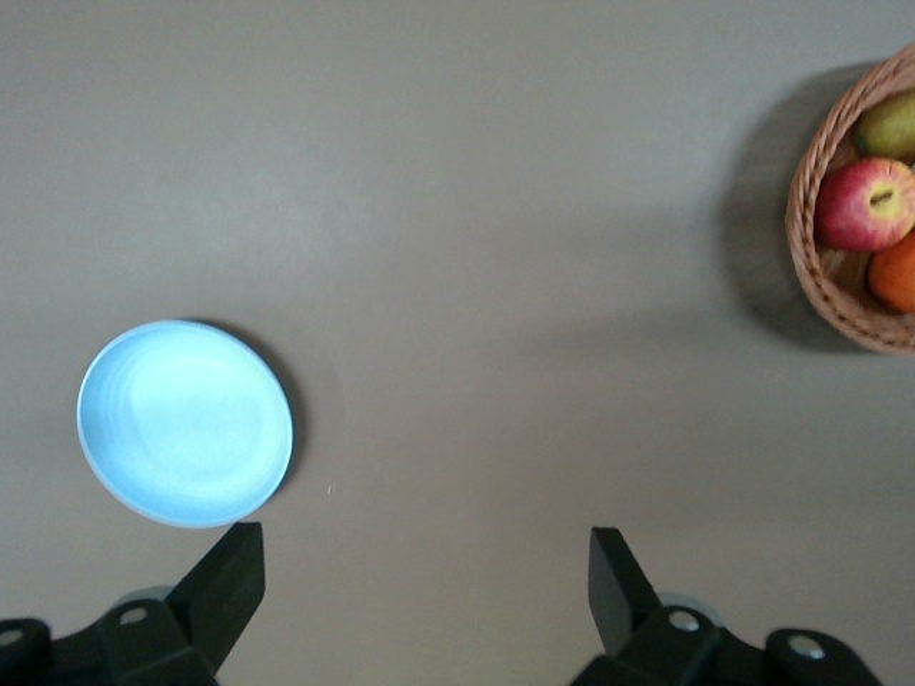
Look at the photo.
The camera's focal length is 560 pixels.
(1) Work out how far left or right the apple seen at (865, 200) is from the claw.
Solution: Right by 0.314 metres
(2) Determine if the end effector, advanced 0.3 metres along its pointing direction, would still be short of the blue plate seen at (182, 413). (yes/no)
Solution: Yes
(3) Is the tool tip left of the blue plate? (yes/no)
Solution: No
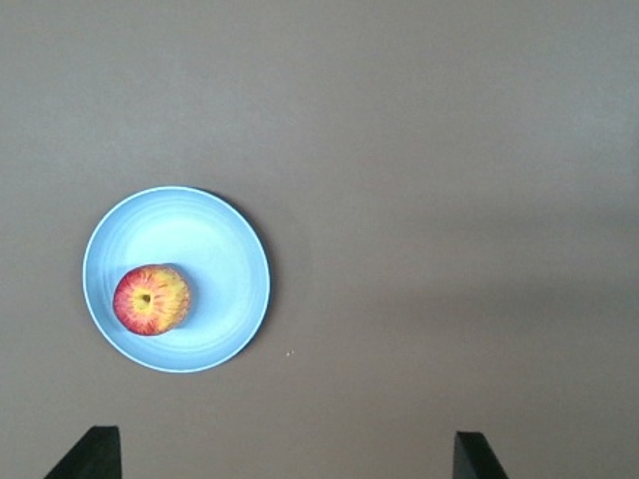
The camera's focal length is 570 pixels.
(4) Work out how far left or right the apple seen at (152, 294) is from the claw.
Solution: Left by 0.159 metres
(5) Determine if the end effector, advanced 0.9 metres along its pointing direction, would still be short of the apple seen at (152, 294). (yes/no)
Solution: No
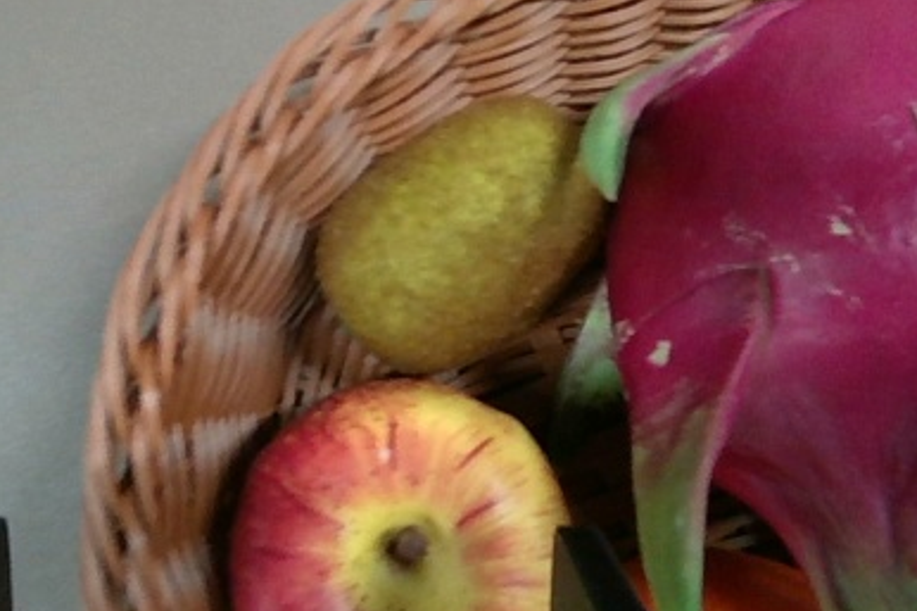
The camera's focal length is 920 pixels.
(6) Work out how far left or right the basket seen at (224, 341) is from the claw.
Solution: Left by 0.014 metres
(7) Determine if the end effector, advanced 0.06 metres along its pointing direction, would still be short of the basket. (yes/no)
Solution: No
